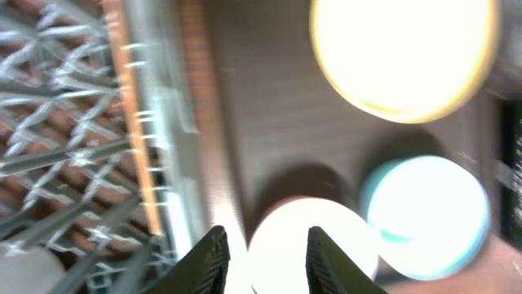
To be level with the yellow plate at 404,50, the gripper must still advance 228 millimeters.
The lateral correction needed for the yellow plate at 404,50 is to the right.
